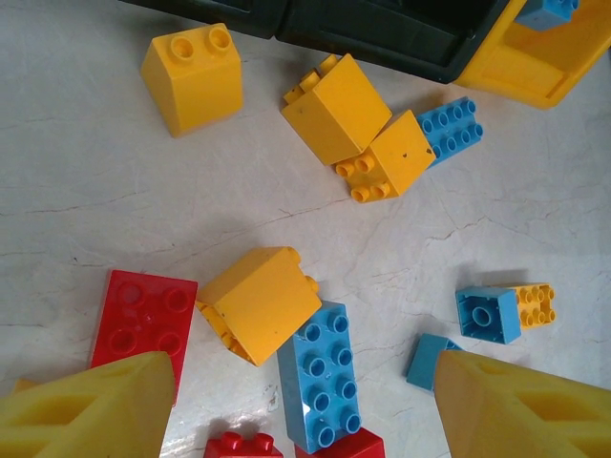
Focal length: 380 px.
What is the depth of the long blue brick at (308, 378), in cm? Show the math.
Real size ≈ 3.6 cm
Opposite edges: (281, 382), (354, 373)
Size in the image = √((354 - 281)² + (382 - 373)²) = 74 px
Depth = focal length × real size / size in the image = 380 × 3.6 / 74 = 18.5 cm
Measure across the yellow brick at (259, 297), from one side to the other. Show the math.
Real size ≈ 4.0 cm
Opposite edges: (234, 264), (290, 336)
Size in the image = √((290 - 234)² + (336 - 264)²) = 91 px
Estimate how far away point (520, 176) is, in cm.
31.2
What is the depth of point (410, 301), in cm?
23.5
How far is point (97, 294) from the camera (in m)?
0.146
